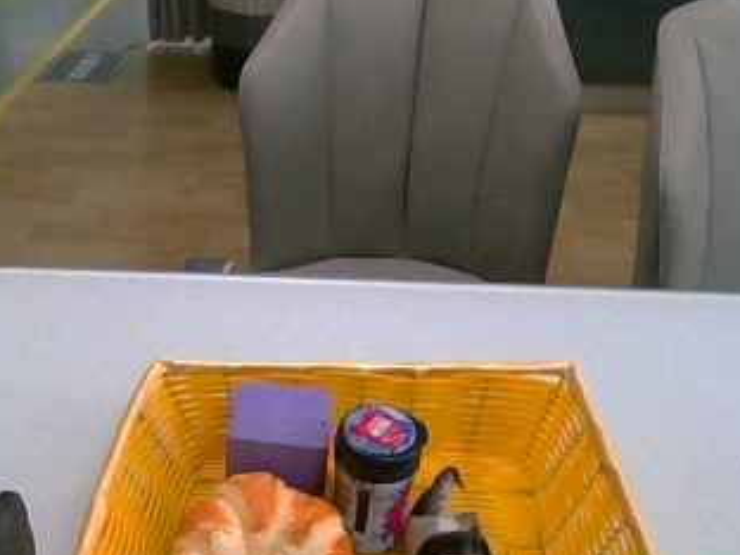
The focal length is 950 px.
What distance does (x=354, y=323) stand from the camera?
0.802 meters

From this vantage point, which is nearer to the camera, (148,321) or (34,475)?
(34,475)

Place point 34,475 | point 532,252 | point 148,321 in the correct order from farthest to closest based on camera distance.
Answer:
1. point 532,252
2. point 148,321
3. point 34,475

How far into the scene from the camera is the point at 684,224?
1.058 meters

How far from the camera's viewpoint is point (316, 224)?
4.492ft

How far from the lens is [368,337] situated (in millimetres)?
783

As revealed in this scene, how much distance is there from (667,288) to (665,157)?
0.476ft

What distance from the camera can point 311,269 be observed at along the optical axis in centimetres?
138.5

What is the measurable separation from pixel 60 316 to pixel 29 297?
0.159ft

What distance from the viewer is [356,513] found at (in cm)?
52.1

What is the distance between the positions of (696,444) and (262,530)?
332 millimetres

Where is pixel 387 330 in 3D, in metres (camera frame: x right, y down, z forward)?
(0.014, 0.045, 0.792)

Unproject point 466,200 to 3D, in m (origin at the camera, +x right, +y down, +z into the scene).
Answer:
(0.129, -0.103, 1.306)

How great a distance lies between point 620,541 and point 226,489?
0.213 m

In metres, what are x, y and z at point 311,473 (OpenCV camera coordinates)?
(-0.034, 0.113, 0.538)

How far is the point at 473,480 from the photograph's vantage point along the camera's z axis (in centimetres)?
60.4

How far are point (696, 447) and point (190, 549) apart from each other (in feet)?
1.214

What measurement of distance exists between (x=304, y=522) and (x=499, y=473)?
15.6cm

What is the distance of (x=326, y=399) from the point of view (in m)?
0.574

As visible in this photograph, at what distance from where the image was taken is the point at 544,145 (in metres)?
1.213

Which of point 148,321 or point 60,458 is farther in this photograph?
point 148,321

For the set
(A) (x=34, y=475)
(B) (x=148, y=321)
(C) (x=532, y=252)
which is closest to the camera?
(A) (x=34, y=475)
